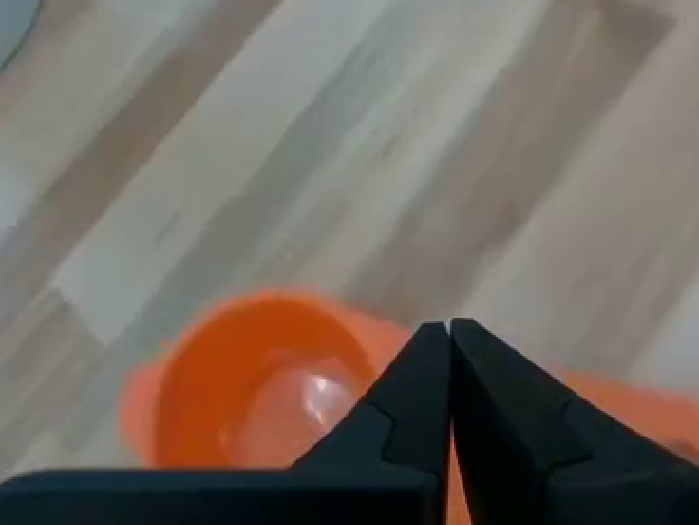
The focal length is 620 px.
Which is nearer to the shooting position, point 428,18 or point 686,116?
point 686,116

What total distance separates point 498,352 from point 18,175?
236 mm

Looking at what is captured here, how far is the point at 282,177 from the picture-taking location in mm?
204

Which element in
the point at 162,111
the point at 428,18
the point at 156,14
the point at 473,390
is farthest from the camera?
the point at 156,14

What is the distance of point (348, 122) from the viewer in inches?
7.91

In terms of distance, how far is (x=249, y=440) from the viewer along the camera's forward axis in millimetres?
171

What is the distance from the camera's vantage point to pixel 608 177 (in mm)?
160

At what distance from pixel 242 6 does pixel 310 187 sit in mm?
92

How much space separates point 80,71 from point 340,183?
145 millimetres

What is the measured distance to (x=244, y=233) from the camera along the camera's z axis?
0.664ft

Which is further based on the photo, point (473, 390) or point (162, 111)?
point (162, 111)

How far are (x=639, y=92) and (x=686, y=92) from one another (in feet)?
0.040

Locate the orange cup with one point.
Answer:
(257, 404)

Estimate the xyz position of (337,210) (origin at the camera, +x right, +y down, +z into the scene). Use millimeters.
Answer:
(-4, -16, 191)

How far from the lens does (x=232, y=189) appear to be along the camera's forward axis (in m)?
0.211

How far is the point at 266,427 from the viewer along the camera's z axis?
0.170m

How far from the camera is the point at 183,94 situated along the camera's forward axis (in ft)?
0.775

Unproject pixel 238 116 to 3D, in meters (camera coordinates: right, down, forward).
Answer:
(-0.039, -0.052, 0.221)
